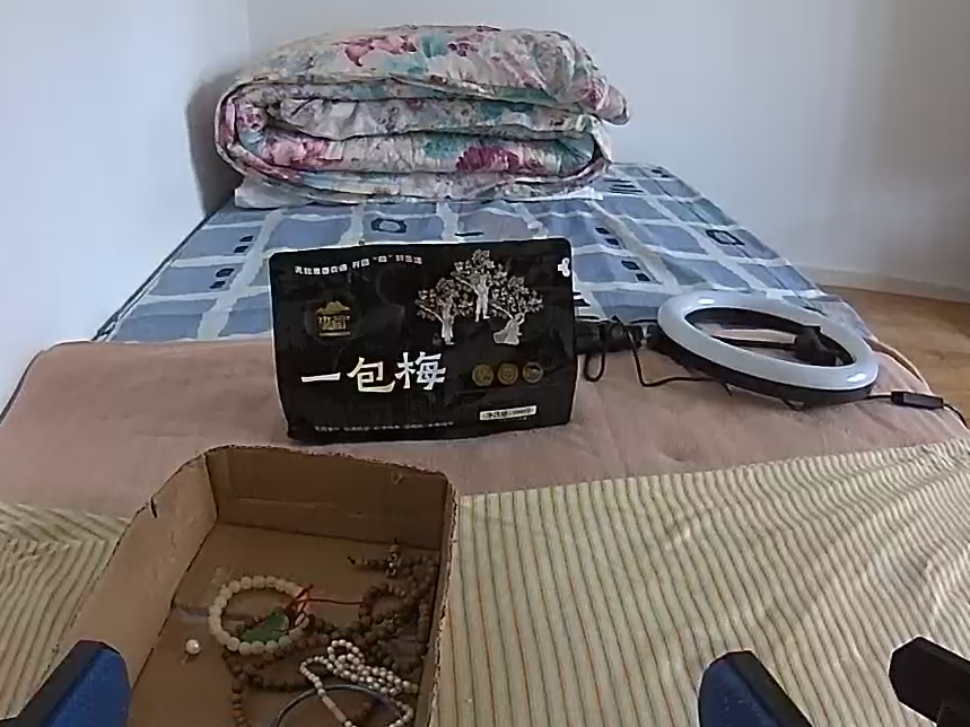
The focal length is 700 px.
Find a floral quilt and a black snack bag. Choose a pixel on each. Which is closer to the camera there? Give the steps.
Floral quilt: at (419, 112), depth ≈ 114.0 cm
Black snack bag: at (419, 341), depth ≈ 53.8 cm
Comparison: 53.8 < 114.0
Closer to the camera: black snack bag
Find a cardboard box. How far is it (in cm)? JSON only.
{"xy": [244, 509], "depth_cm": 45.4}
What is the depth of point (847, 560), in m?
0.42
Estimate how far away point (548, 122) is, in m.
1.14
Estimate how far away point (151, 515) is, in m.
0.39
